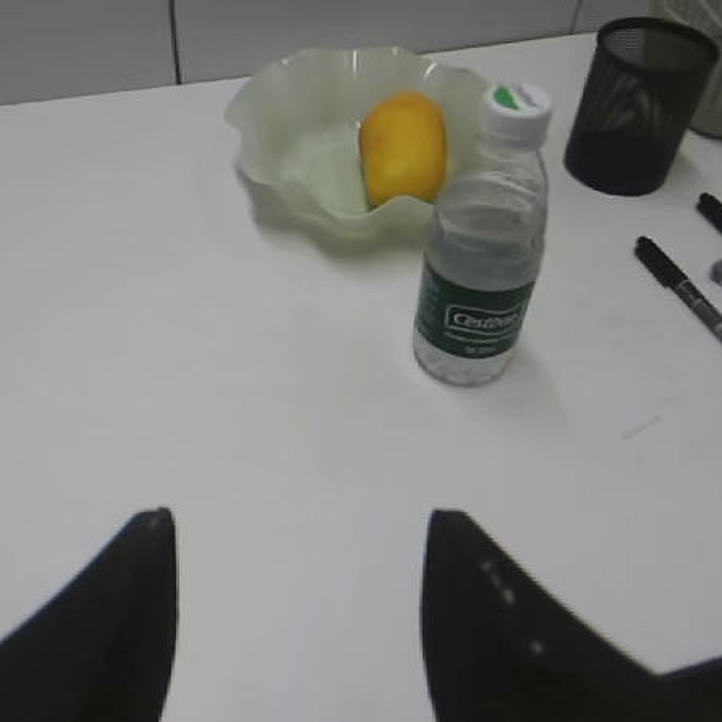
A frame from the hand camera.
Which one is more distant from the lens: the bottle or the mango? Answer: The mango lies farther out.
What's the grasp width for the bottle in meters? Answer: 0.057 m, roughly.
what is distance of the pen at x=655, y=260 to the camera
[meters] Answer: Close to 0.528 m.
